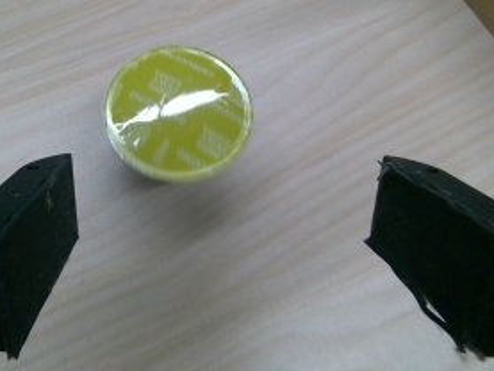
| gripper opening for the yellow foil-topped capsule | 0.049 metres. |
| the yellow foil-topped capsule depth value | 0.132 metres. |
